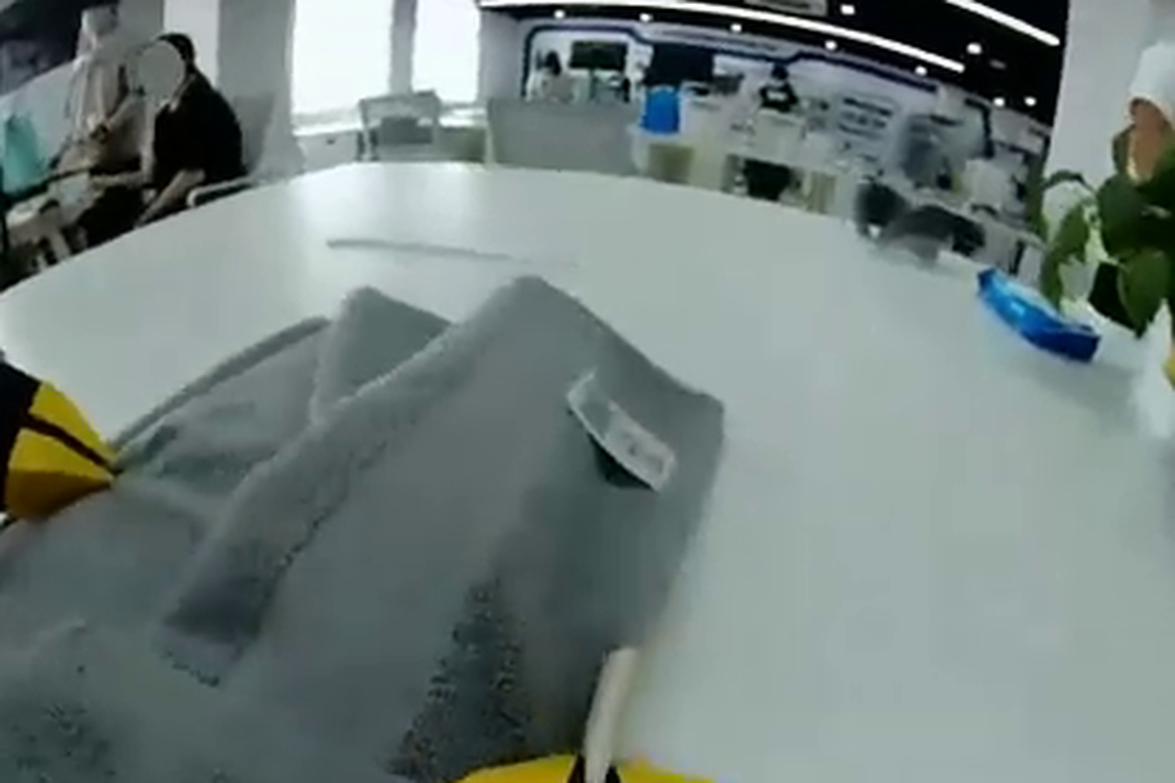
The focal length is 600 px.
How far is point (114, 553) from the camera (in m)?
0.142
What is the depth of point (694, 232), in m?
0.597
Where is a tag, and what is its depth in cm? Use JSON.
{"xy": [646, 457], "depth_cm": 19.4}
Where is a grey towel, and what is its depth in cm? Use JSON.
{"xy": [181, 705], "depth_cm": 10.5}
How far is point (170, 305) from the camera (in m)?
0.357
